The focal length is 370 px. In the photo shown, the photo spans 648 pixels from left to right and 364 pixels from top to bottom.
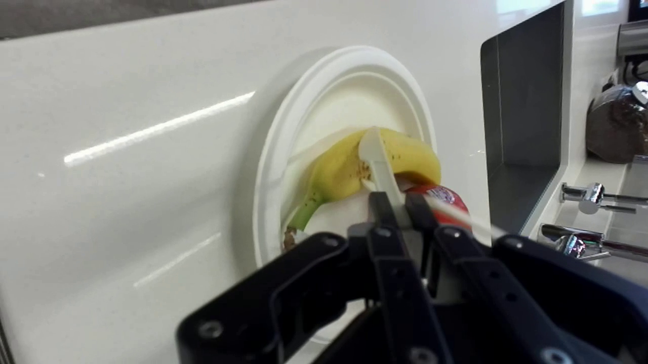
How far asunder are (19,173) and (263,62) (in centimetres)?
13.6

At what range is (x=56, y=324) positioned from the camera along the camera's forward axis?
6.45 inches

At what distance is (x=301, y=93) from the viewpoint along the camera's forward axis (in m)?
0.237

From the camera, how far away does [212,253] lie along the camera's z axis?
0.218 metres

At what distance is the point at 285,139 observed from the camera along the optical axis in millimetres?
233

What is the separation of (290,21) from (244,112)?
0.228 ft

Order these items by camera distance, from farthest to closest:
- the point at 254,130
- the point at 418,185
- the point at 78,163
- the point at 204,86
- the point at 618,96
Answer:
the point at 618,96 → the point at 418,185 → the point at 254,130 → the point at 204,86 → the point at 78,163

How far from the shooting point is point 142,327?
192 millimetres

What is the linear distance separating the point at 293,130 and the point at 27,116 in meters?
0.132

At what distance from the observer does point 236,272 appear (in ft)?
0.762

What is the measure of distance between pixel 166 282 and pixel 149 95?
3.88 inches

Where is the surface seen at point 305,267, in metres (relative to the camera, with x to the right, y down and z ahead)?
(-0.006, 0.024, 0.105)

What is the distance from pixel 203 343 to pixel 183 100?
0.148 metres

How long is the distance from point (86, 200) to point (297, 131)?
0.124 meters

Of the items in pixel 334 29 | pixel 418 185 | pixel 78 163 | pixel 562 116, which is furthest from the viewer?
pixel 562 116

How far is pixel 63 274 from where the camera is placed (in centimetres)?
16.4

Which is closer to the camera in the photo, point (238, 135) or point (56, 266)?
point (56, 266)

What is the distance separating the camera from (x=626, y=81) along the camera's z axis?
169.2 centimetres

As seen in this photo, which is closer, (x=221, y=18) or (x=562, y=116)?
(x=221, y=18)

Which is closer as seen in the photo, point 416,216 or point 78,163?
point 416,216

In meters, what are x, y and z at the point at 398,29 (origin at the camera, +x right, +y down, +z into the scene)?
(0.064, -0.137, 0.332)

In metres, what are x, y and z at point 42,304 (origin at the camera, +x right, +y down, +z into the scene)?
(-0.122, 0.052, 0.160)

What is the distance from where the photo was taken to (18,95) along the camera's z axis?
0.482 feet
